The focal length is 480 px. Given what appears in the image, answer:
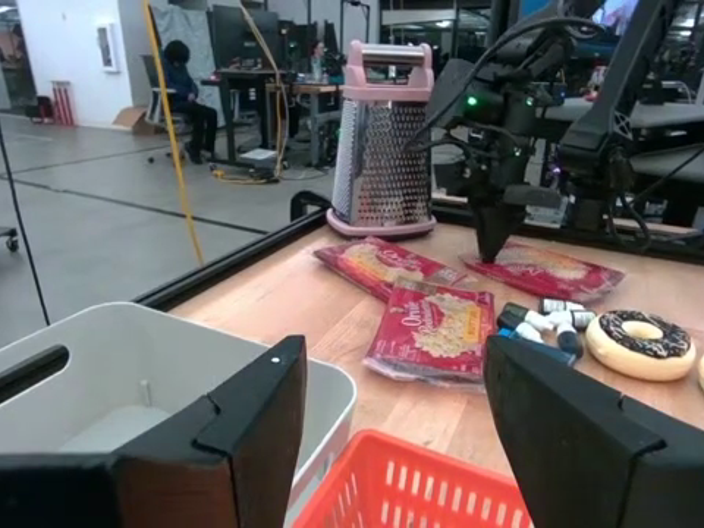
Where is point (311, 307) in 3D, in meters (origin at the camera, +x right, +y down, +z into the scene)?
(-0.042, 0.045, 0.491)

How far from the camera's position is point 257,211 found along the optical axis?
3562mm

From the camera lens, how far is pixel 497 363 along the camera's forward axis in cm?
9.9

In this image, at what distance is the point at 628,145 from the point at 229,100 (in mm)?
4286

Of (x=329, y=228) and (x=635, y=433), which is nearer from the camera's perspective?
(x=635, y=433)

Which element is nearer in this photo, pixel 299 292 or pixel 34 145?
pixel 299 292

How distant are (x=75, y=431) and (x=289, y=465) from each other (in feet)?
0.908

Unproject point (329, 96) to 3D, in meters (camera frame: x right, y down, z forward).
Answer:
(-0.238, -1.731, 4.909)

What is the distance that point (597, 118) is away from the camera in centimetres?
62.2

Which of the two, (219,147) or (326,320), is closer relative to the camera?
(326,320)

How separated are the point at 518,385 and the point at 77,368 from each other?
0.293 m

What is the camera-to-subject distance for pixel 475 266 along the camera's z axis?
23.24 inches

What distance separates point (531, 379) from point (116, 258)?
2929mm

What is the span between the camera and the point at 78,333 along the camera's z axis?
29.8 centimetres

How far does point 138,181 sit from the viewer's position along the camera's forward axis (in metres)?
4.243

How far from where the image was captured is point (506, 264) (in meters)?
0.592

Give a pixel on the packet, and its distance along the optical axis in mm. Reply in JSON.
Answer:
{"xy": [555, 273], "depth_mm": 563}

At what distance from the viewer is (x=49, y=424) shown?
0.280m
